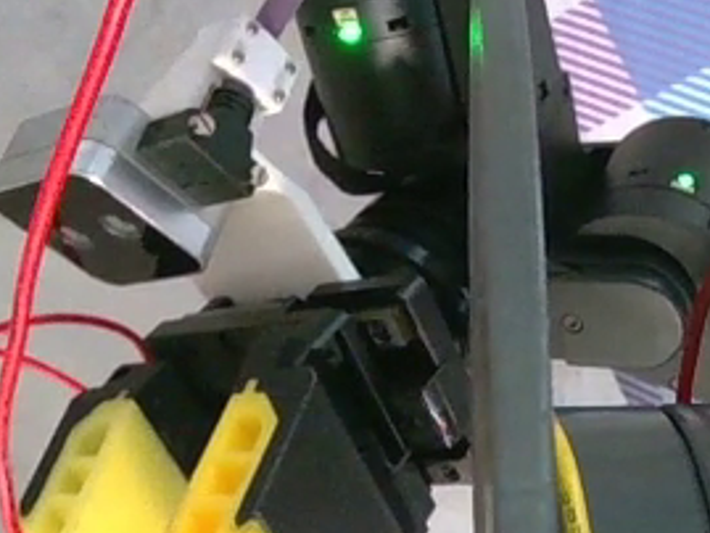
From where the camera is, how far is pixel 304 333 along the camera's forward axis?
0.25 metres

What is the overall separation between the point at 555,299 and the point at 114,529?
13.2cm

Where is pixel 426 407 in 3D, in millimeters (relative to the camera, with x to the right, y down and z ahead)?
(18, 35, 256)

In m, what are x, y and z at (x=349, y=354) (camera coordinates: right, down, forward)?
(-0.001, 0.022, 0.253)

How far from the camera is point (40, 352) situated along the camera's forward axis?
44.5 cm

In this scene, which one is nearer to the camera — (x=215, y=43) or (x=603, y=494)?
(x=603, y=494)

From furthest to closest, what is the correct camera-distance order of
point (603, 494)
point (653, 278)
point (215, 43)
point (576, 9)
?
1. point (576, 9)
2. point (653, 278)
3. point (215, 43)
4. point (603, 494)

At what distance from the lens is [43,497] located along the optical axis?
26.7 cm

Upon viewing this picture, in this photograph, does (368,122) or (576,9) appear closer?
(368,122)

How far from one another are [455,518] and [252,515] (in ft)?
1.21

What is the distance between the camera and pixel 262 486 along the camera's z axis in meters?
0.22

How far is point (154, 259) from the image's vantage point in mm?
262

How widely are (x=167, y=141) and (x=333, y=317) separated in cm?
5.4

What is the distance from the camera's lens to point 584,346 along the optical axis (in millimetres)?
298

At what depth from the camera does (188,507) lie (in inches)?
9.15

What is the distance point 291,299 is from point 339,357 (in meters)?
0.03

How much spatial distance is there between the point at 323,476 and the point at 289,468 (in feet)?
0.04

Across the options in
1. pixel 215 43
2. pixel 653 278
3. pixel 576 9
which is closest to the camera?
pixel 215 43

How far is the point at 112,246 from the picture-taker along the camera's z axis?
261mm

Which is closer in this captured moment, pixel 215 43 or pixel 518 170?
pixel 518 170

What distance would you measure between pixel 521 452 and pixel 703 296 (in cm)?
23.0

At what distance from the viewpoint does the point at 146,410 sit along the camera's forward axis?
0.28m

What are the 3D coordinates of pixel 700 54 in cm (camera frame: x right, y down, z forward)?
(24.9, -15.4, 73.3)
